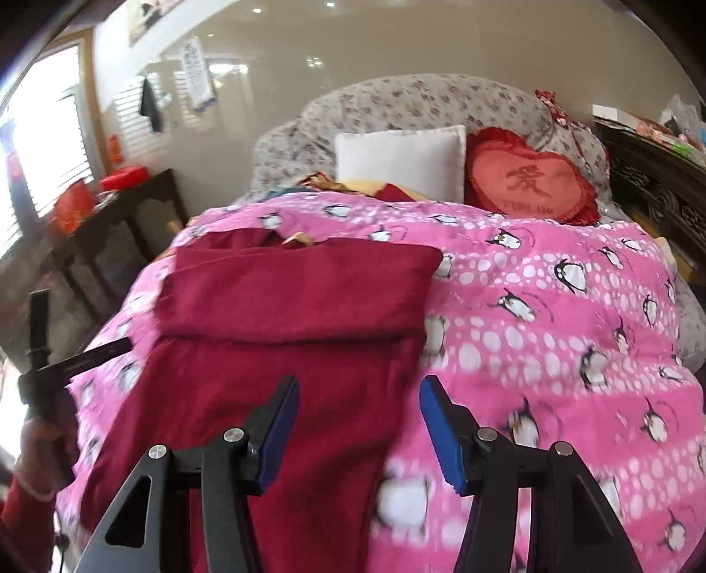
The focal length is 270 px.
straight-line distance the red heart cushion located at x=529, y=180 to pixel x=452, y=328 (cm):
63
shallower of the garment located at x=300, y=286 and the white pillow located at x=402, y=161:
garment
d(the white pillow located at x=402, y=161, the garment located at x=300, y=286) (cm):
58
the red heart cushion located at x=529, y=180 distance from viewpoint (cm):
56
